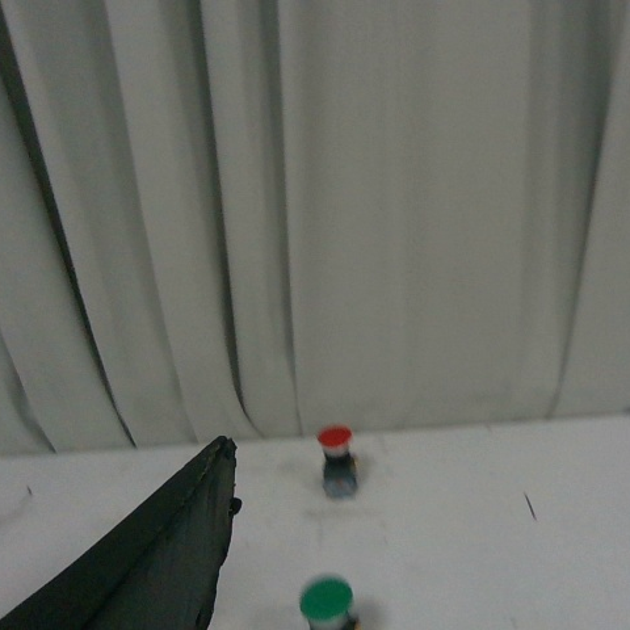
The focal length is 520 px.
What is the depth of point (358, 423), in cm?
68.7
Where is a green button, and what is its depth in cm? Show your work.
Location: (327, 597)
Endpoints: (300, 602), (352, 595)
Apparent span = sqrt((352 - 300)^2 + (602 - 595)^2) = 52 px
True span ≈ 3.7 cm
Depth = focal length * true span / apparent span = 520 * 3.7 / 52 = 37.0 cm
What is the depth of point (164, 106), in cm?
50.9
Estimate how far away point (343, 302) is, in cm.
60.6
